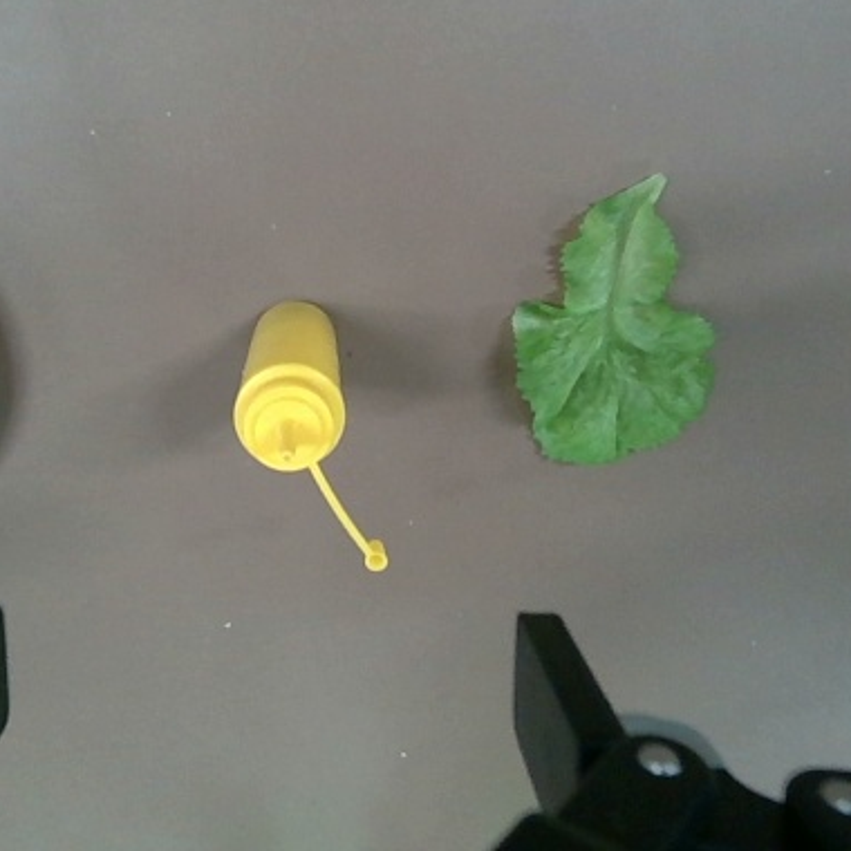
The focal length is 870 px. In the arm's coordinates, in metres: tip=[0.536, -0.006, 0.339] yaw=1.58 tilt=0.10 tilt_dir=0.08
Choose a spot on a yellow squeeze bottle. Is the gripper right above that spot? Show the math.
Yellow squeeze bottle: pixel (287, 401)
Going straight down, the gripper lands at: (295, 295)
Error right in the image: about -0.002 m
Error up in the image: about -0.016 m
Image right, in the arm's axes = (cos(yaw), sin(yaw)) = (cos(1.58), sin(1.58)) = (-0.009, 1.000)
Image up, in the arm's axes = (-sin(yaw), cos(yaw)) = (-1.000, -0.009)
Move = error right * image right + error up * image up = -0.002 * (-0.009, 1.000) + (-0.016) * (-1.000, -0.009) = (0.016, -0.002) m
Target = tip + move = (0.536, -0.006) + (0.016, -0.002) = (0.552, -0.008) m
Distance to move = sqrt(0.016^2 + (-0.002)^2) = 0.016 m
Lined up (within 0.02 m)? 0.016 < 0.02, so yes
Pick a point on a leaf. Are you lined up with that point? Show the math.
Leaf: pixel (616, 370)
Going straight down, the gripper lands at: (295, 295)
Error right in the image: about 0.185 m
Error up in the image: about -0.046 m
Image right, in the arm's axes = (cos(yaw), sin(yaw)) = (cos(1.58), sin(1.58)) = (-0.009, 1.000)
Image up, in the arm's axes = (-sin(yaw), cos(yaw)) = (-1.000, -0.009)
Move = error right * image right + error up * image up = 0.185 * (-0.009, 1.000) + (-0.046) * (-1.000, -0.009) = (0.044, 0.185) m
Target = tip + move = (0.536, -0.006) + (0.044, 0.185) = (0.580, 0.179) m
Distance to move = sqrt(0.044^2 + 0.185^2) = 0.190 m
Lined up (within 0.02 m)? 0.190 >= 0.02, so no
